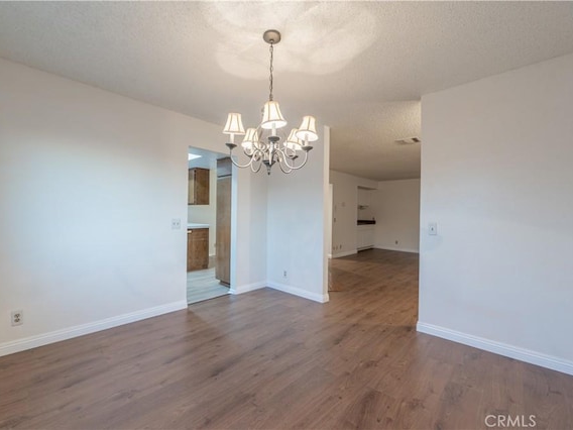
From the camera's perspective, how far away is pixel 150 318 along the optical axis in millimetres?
3019

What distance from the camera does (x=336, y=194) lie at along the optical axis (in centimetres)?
768

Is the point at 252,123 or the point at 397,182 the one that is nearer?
the point at 252,123

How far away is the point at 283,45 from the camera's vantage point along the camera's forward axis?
79.2 inches

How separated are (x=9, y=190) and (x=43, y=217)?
0.32 metres

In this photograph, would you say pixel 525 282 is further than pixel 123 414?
Yes

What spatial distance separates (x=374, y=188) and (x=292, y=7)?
27.5 feet

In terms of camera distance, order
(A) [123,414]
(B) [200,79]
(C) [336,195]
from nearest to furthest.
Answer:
1. (A) [123,414]
2. (B) [200,79]
3. (C) [336,195]

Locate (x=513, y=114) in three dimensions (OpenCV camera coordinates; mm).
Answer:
(1940, -861, 2424)

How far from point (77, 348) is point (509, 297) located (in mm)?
3809

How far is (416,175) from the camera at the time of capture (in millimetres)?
8212

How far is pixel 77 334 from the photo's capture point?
2.52m

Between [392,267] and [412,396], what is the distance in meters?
4.64

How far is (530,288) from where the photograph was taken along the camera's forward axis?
236cm

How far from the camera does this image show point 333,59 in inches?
86.1

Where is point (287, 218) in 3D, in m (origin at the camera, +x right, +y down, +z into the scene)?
(0.00, 0.05, 4.18)

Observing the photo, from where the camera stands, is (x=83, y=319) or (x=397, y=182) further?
(x=397, y=182)

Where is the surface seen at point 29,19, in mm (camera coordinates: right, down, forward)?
(-1722, -1308, 1728)

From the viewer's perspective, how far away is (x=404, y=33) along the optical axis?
75.4 inches

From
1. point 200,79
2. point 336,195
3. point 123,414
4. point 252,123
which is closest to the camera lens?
point 123,414

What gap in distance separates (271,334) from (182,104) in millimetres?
2695

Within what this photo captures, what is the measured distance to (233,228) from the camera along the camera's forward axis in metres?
4.04

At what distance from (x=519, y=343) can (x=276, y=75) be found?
3.11 meters
